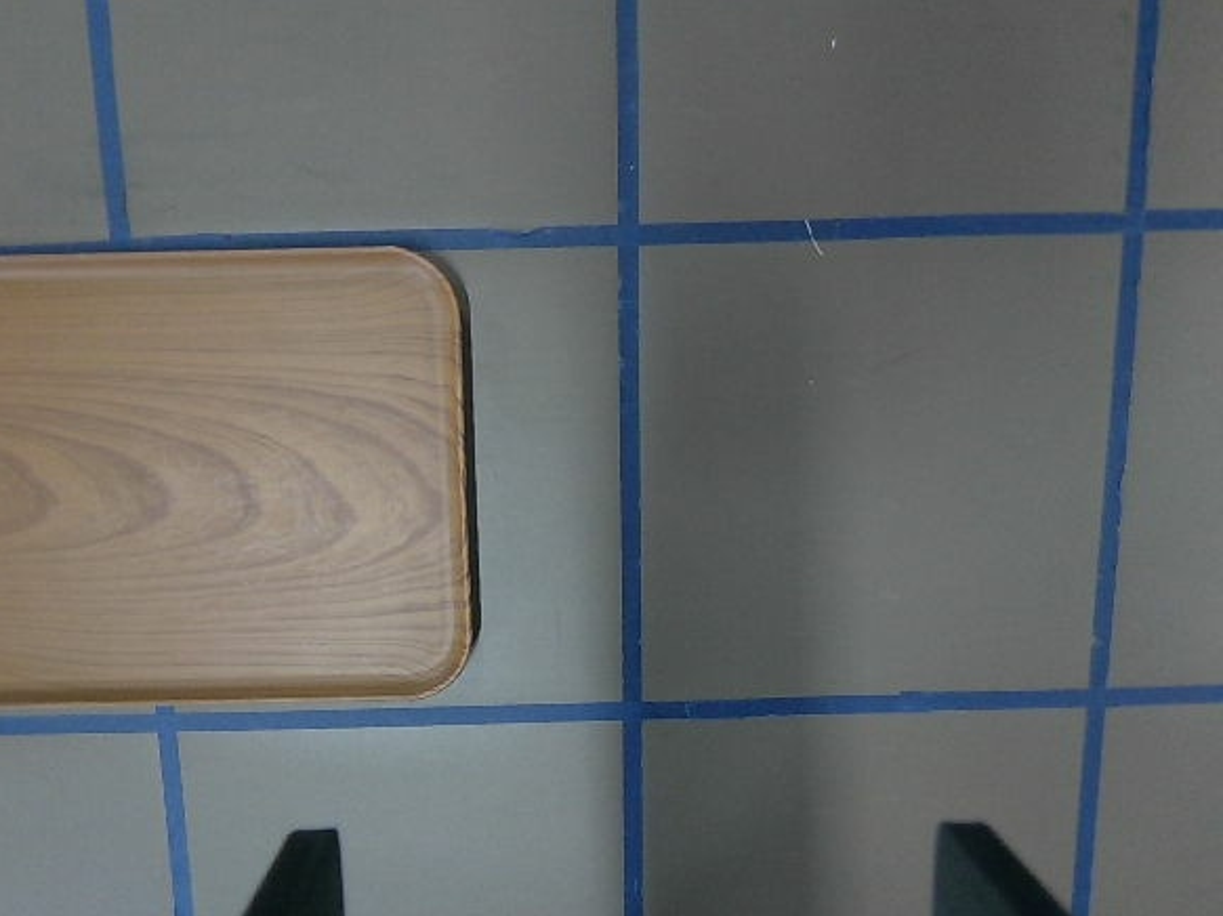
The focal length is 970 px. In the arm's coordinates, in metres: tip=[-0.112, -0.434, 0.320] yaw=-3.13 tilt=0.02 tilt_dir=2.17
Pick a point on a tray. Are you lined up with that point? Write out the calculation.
Tray: at (175, 471)
Spot straight below the gripper: (579, 532)
Offset right in the picture: about -0.199 m
Offset up in the picture: about 0.036 m
Picture right, in the arm's axes = (cos(yaw), sin(yaw)) = (cos(-3.13), sin(-3.13)) = (-1.000, -0.012)
Picture up, in the arm's axes = (-sin(yaw), cos(yaw)) = (0.012, -1.000)
Move = offset right * picture right + offset up * picture up = -0.199 * (-1.000, -0.012) + 0.036 * (0.012, -1.000) = (0.199, -0.034) m
Target = tip + move = (-0.112, -0.434) + (0.199, -0.034) = (0.087, -0.468) m
Distance to move = sqrt(0.199^2 + (-0.034)^2) = 0.202 m
Lined up (within 0.02 m)? 0.202 >= 0.02, so no
